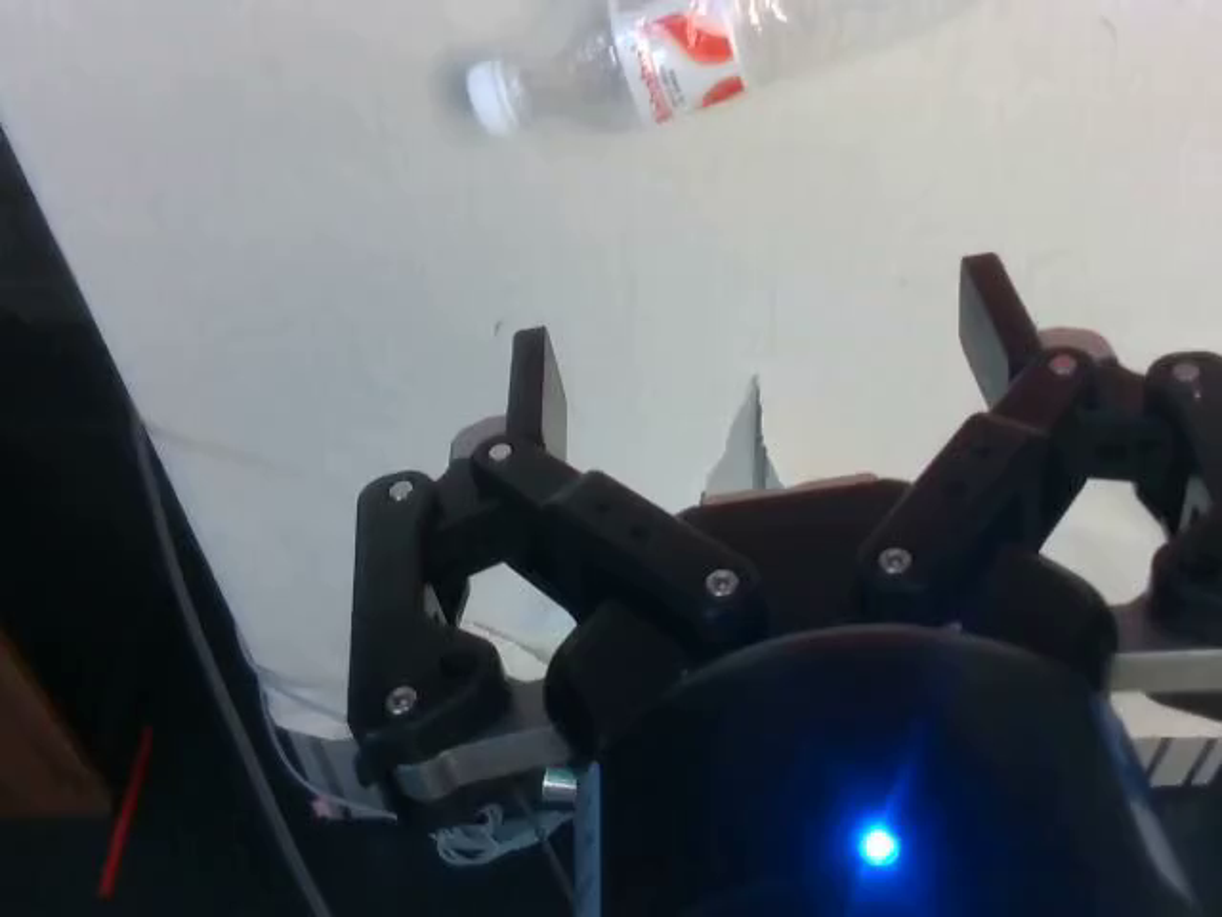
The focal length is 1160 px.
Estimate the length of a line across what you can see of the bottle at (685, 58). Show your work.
True span: about 19.4 cm
Opposite edges: (467, 73), (877, 46)
Span in pixels = sqrt((877 - 467)^2 + (73 - 46)^2) = 411 px
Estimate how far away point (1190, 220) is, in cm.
62.5
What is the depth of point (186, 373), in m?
0.69
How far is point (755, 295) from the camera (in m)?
0.65
